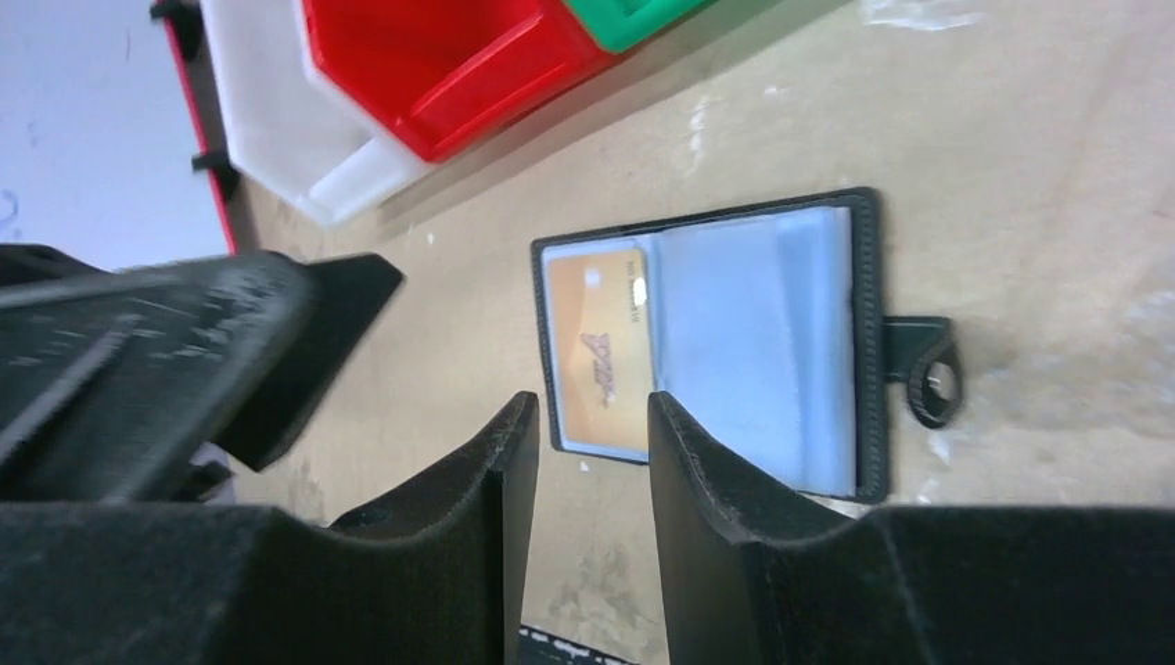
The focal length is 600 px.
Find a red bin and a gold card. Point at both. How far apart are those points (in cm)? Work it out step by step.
Red bin: at (451, 45), depth ≈ 29.4 cm
Gold card: at (597, 283), depth ≈ 26.9 cm
Offset across the image ≈ 14.0 cm
Depth offset = 29.4 − 26.9 = 2.5 cm
Total distance = √(offset across the image² + depth offset²) = √(14.0² + 2.5²) = 14.2 cm
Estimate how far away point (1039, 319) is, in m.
0.165
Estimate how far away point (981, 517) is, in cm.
3.4
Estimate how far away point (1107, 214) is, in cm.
15.2
